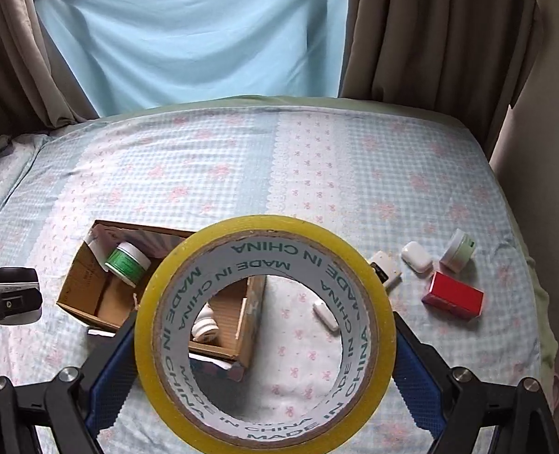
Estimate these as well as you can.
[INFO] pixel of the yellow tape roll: x=263, y=336
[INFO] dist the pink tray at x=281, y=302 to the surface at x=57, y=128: No pink tray visible
